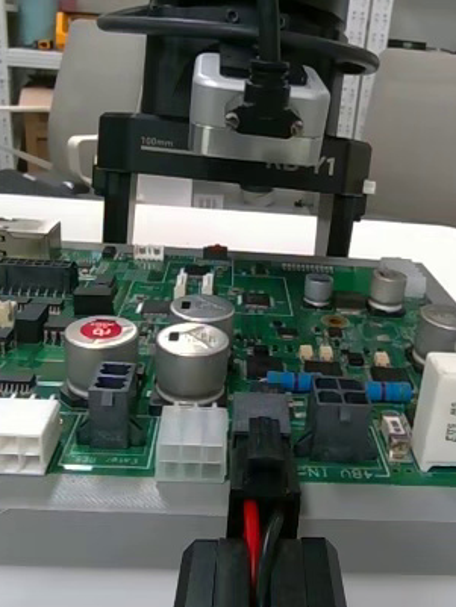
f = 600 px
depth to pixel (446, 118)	178 cm.
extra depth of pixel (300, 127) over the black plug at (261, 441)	6 cm.
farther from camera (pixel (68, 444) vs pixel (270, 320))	Pixel (270, 320).
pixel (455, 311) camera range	18 cm.
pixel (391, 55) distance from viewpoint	180 cm.
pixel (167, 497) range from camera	12 cm.
